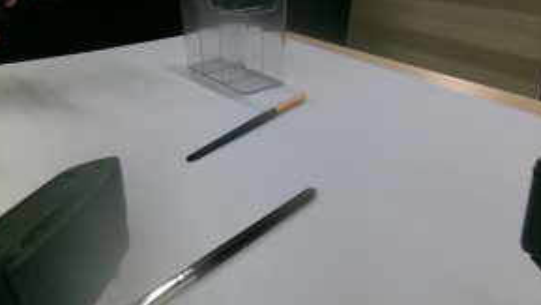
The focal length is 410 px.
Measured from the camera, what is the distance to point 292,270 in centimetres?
22.0

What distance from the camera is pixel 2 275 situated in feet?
0.182

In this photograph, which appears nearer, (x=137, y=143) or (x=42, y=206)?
(x=42, y=206)

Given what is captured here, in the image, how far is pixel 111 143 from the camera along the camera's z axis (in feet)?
1.145

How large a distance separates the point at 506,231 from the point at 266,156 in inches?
6.89

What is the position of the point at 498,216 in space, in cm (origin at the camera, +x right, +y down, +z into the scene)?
(14.7, 4.1, 25.5)

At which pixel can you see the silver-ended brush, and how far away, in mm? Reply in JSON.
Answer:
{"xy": [210, 261], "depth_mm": 224}

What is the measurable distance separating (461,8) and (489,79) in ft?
0.920

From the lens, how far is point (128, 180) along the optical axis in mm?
298

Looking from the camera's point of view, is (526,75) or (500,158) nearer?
(500,158)

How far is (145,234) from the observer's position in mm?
248

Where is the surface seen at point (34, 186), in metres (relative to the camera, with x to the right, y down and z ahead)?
(-0.167, 0.024, 0.295)

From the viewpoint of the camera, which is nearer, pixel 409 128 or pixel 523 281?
pixel 523 281

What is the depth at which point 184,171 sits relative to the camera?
309 millimetres

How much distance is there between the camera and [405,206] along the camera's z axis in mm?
266

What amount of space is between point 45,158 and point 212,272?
192mm

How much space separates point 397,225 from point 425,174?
67mm

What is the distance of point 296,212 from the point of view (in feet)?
0.865
